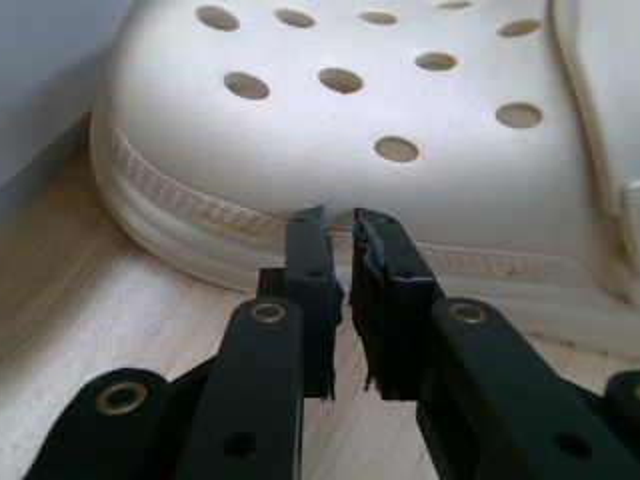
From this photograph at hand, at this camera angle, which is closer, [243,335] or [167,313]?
[243,335]

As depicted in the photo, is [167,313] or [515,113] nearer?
[515,113]

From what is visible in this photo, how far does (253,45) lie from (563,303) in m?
0.11

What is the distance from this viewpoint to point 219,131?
0.319 ft

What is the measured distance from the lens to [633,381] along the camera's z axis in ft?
0.20

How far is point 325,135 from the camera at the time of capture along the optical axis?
100mm

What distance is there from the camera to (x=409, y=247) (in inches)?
3.37

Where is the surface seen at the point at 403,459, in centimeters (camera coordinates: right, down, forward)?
(2.6, 7.0, 13.9)

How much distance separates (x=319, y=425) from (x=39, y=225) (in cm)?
10.8

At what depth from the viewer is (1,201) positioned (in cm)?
12.5

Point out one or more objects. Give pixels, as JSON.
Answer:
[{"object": "dimpled sole band", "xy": [203, 205]}]

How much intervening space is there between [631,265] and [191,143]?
0.404 ft

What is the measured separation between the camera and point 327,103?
102 millimetres

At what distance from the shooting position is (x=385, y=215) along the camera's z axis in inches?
3.89

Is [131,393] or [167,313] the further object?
[167,313]

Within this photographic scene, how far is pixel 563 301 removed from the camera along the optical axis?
12.9cm

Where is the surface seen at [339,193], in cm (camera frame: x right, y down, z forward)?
(0.4, -1.1, 10.1)

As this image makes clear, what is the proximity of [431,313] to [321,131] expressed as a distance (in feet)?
0.16
